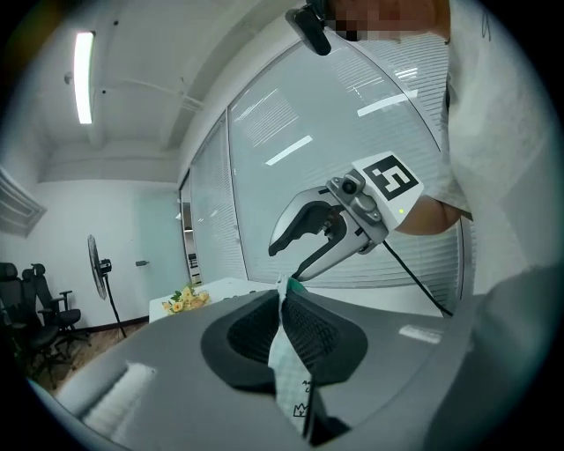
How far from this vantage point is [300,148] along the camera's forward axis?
580 millimetres

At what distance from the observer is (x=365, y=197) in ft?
0.470

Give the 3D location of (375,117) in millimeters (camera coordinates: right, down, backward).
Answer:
(362, -413, -365)

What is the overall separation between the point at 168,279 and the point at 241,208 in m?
2.205

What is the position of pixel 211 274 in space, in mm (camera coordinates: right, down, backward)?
(-730, 524, -1243)

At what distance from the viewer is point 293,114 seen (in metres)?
0.587

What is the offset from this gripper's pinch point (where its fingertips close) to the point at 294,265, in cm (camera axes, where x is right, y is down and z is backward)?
(5.4, 14.8, -51.6)

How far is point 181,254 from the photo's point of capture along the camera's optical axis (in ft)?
6.787

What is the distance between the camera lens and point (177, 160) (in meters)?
2.285

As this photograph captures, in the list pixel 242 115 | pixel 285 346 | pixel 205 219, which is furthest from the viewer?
pixel 205 219

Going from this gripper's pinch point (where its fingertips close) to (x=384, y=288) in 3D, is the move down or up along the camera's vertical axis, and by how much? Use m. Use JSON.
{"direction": "down", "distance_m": 0.170}

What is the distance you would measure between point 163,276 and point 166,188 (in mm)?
1619

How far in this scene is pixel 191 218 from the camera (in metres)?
1.579

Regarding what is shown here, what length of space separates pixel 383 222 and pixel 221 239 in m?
1.101

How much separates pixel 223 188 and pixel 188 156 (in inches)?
60.69

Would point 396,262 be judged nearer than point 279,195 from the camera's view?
Yes

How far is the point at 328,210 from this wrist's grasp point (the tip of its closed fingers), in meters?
0.105

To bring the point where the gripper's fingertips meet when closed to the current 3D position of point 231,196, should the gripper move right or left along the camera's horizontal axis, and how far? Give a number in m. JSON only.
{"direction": "left", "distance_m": 0.375}

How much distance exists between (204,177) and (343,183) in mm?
1544

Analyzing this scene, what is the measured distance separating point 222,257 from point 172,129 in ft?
9.076

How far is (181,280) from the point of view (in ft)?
6.452

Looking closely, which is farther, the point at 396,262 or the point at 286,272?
the point at 286,272

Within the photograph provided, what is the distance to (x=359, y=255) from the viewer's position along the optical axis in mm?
447

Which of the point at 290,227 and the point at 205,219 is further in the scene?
the point at 205,219

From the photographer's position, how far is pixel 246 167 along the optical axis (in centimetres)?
83.0

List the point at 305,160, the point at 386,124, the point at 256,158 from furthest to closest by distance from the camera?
the point at 256,158
the point at 305,160
the point at 386,124

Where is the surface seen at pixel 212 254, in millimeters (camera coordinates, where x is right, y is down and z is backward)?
(-665, 288, -1176)
